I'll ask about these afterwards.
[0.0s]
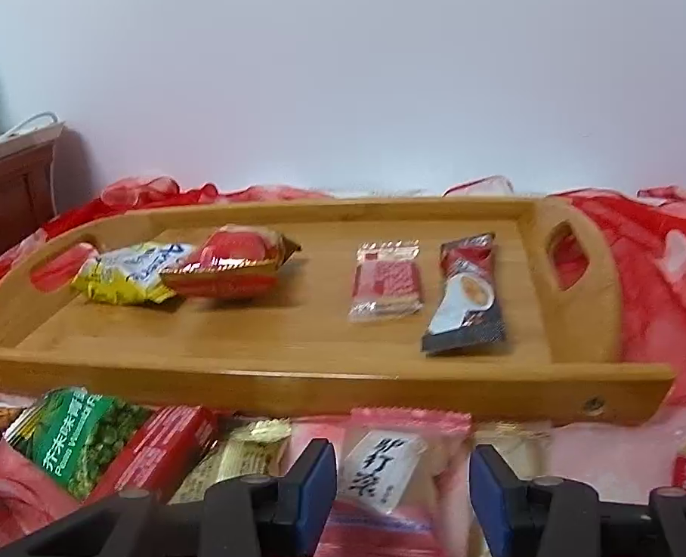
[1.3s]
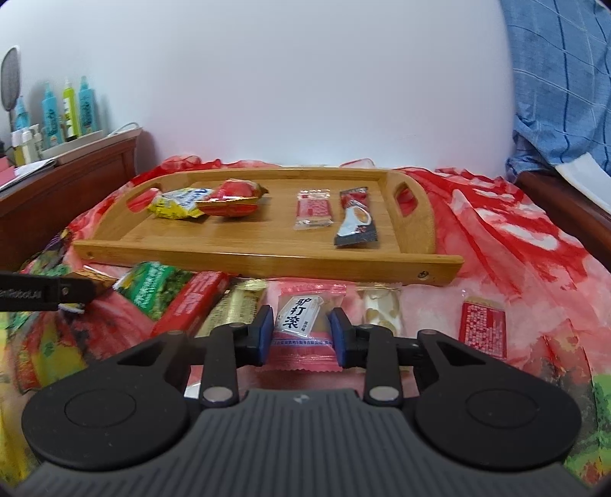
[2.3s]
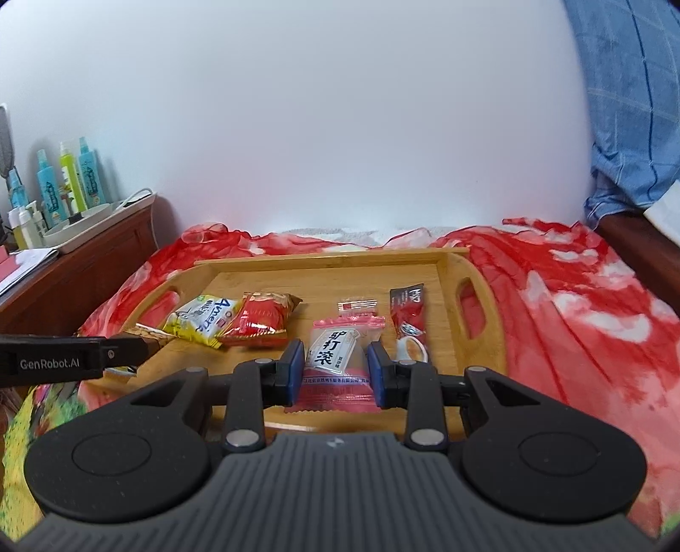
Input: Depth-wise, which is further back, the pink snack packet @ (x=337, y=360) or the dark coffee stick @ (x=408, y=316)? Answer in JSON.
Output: {"value": "dark coffee stick"}
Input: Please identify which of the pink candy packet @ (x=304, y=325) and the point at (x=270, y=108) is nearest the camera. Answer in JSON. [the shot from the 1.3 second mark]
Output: {"value": "pink candy packet @ (x=304, y=325)"}
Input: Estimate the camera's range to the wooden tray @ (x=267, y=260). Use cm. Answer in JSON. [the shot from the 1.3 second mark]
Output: {"value_cm": 21.2}
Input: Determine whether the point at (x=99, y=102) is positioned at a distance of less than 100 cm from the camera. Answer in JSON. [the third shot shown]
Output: {"value": true}
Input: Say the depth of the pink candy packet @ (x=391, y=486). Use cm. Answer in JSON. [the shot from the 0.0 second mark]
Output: {"value_cm": 16.5}
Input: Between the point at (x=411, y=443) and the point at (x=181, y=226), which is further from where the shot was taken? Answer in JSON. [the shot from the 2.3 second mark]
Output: {"value": "point at (x=181, y=226)"}
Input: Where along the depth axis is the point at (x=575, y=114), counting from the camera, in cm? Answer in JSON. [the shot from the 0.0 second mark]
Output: {"value_cm": 60.1}
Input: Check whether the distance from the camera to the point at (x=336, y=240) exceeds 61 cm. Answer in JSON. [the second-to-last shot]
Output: {"value": false}
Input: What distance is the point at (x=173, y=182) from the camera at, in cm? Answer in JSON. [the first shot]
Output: {"value_cm": 74.2}
